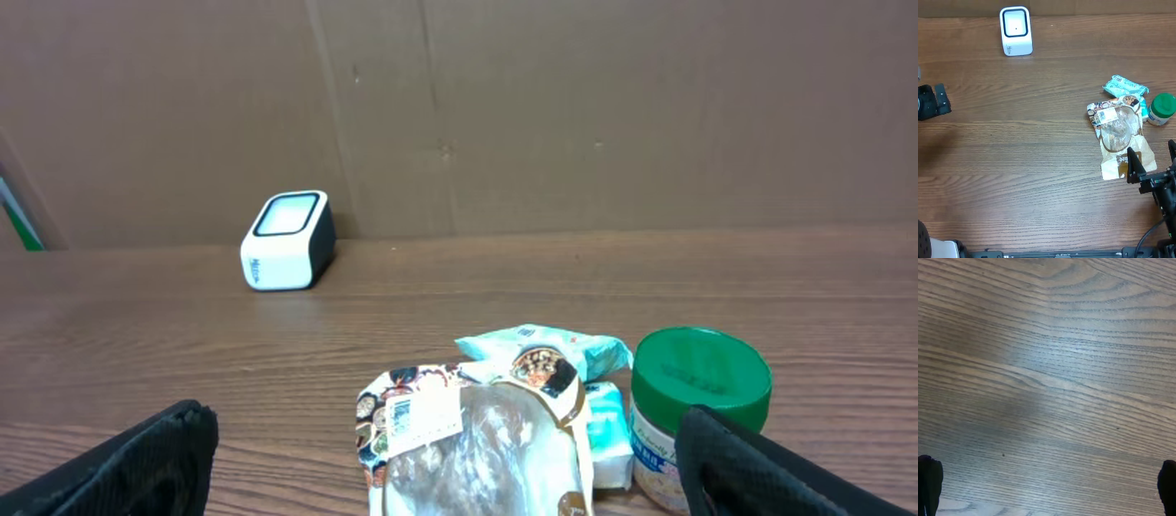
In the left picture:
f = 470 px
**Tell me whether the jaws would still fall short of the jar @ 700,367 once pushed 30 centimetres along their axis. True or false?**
False

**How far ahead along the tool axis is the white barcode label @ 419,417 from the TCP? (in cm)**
~14.0 centimetres

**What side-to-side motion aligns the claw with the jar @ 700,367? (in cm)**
12.8 centimetres to the right

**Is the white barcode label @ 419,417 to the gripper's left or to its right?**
Left

